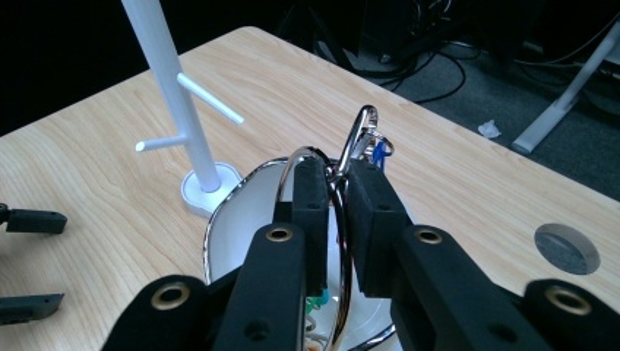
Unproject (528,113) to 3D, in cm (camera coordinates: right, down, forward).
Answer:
(95.3, -26.9, 137.1)

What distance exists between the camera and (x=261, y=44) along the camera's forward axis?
1.691 ft

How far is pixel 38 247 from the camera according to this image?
0.294 metres

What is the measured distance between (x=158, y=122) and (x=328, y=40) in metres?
1.159

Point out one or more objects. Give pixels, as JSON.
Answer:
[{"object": "snap clip", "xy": [361, 126]}]

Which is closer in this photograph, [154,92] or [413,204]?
[413,204]

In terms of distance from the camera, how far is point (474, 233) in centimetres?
28.9

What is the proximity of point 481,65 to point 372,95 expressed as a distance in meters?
1.491

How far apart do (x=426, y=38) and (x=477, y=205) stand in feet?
4.857

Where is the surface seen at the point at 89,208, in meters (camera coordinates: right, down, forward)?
(-0.222, 0.034, 0.320)

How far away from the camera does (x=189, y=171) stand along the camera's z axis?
346mm

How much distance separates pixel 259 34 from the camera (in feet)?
1.760

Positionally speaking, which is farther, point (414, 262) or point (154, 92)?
point (154, 92)

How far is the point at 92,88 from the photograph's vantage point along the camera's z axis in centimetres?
77.9

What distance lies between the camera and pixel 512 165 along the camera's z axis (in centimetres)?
33.9

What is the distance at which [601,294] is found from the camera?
0.828 ft

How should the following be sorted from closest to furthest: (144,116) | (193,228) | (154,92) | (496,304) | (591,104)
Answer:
(496,304), (193,228), (144,116), (154,92), (591,104)

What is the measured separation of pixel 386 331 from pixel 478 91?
1.598m
